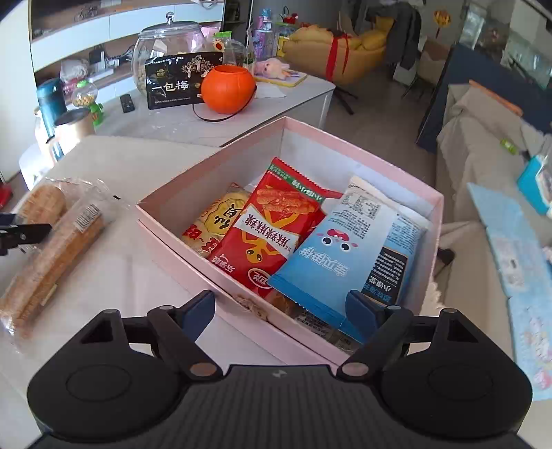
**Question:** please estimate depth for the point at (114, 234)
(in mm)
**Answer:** 215 millimeters

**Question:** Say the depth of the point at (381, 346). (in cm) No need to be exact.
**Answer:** 7 centimeters

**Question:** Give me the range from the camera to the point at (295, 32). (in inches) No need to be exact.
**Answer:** 54 inches

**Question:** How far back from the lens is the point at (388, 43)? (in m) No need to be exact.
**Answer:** 1.25 meters

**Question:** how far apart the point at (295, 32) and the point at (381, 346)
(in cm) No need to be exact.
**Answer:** 193 centimeters

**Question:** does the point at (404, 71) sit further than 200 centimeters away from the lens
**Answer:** Yes

